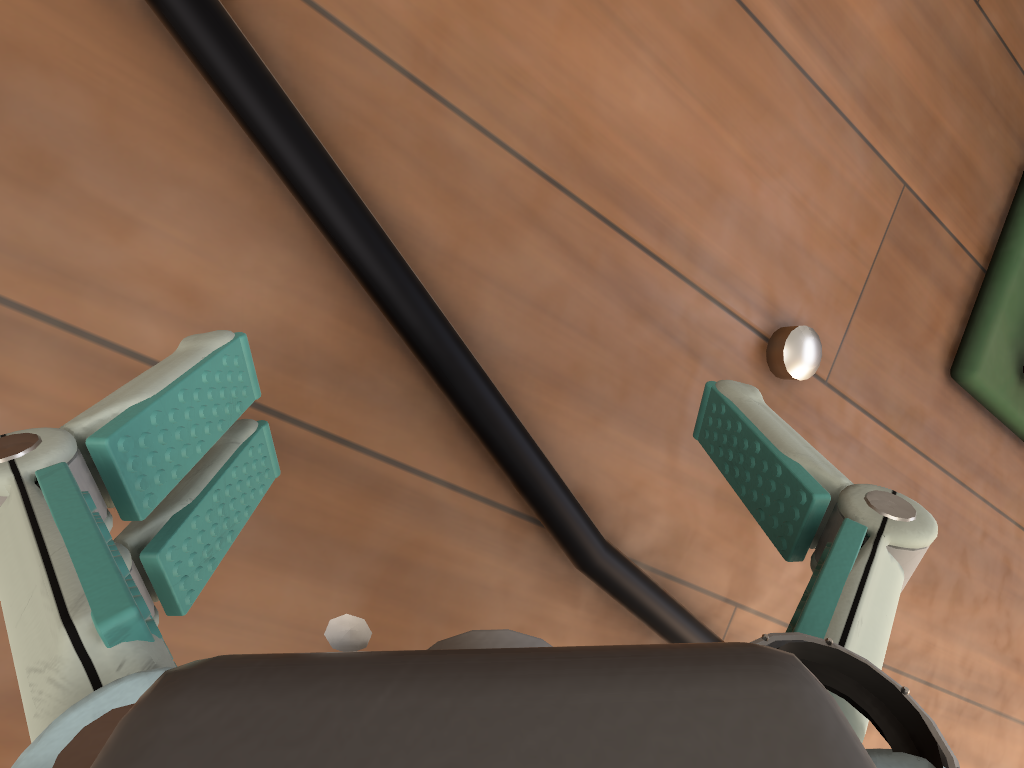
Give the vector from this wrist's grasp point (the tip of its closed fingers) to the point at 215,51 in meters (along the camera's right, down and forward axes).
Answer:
(-0.078, -0.102, 0.004)

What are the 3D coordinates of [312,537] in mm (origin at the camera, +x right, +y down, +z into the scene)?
(-72, 55, 170)

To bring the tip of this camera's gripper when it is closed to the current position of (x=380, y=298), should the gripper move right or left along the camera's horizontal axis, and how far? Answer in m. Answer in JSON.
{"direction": "left", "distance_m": 0.038}

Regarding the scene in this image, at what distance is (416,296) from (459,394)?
1.48 inches

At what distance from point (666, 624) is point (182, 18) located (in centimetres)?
27.6

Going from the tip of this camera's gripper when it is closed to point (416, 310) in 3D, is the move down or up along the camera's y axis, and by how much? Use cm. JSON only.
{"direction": "up", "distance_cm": 3.2}

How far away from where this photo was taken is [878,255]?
272mm

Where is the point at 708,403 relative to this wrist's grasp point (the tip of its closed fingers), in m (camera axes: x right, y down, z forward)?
(0.061, -0.001, -0.003)

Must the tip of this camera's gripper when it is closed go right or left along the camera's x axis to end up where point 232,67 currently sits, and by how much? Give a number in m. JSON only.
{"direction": "left", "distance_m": 0.075}

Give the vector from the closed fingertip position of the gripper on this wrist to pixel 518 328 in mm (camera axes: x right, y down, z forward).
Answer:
(10, -29, 62)

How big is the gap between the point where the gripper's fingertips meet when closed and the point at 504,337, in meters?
0.065

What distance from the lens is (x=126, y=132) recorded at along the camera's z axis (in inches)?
5.66

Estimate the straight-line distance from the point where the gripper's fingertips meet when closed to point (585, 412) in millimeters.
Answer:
85

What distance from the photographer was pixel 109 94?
14.2 centimetres

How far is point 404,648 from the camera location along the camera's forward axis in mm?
185

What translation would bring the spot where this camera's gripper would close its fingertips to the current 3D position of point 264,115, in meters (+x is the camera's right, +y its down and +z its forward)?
(-0.067, -0.087, 0.009)

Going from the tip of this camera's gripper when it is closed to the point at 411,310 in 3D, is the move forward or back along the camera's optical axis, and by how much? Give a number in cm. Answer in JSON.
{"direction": "forward", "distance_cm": 2.8}

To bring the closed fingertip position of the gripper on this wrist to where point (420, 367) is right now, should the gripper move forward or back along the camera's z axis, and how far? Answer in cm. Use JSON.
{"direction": "forward", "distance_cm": 4.8}

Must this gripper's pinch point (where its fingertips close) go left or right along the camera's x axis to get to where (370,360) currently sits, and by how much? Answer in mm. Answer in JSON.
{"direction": "left", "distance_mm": 45}
